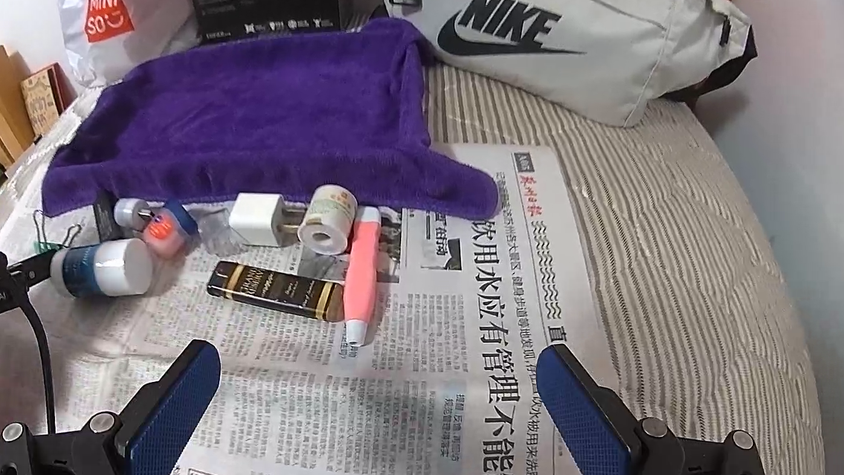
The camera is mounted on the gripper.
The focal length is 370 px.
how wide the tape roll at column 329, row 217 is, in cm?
I'd say 2.8 centimeters.

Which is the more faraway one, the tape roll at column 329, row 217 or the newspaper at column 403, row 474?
The tape roll is further.

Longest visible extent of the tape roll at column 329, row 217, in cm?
Looks like 4.1 centimeters.

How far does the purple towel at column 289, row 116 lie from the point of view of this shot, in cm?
30.9 centimeters from the camera.

